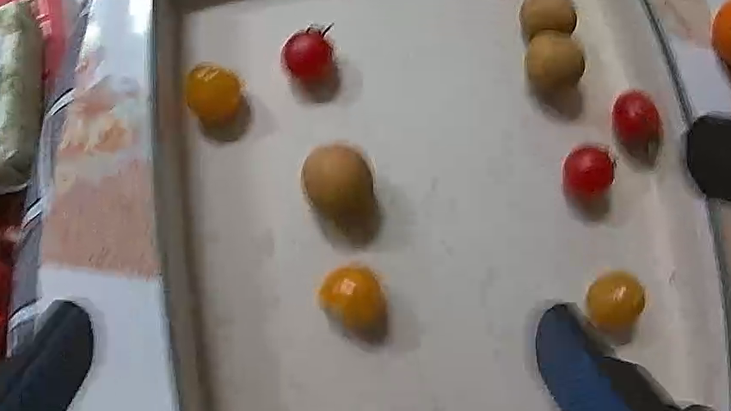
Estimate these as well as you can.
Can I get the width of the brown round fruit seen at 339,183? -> 25 mm.
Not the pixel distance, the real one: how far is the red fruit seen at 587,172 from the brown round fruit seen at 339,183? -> 98 mm.
